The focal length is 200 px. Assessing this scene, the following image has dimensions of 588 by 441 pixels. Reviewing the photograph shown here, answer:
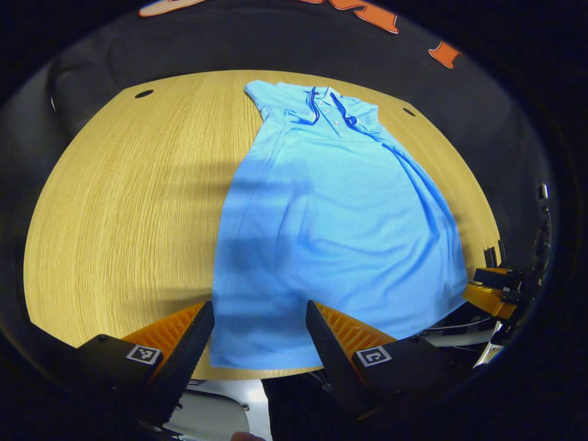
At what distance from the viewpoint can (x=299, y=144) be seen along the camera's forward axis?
27.0 cm

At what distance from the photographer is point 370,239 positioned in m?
0.222

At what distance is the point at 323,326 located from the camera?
111 millimetres

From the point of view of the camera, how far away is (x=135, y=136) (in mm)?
222

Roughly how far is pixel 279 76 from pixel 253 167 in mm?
453

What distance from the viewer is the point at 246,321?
0.506 ft

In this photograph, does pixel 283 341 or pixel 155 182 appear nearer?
pixel 283 341

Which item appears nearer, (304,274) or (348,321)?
(348,321)

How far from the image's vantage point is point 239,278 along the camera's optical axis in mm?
171

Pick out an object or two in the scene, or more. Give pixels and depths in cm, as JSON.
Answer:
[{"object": "shirt", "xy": [334, 207], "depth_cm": 23.0}, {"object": "wooden bench", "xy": [126, 202], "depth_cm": 17.4}]

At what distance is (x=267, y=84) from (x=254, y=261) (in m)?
0.426

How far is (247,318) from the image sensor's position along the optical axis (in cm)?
15.5

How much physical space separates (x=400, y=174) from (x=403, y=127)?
0.841 ft

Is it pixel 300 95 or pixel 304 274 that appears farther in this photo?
pixel 300 95

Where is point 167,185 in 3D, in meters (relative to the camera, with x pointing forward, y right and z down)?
(0.198, -0.150, -0.049)

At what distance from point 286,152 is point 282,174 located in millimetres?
45

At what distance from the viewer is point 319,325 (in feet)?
0.382

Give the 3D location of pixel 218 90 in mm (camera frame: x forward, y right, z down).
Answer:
(331, -155, -344)
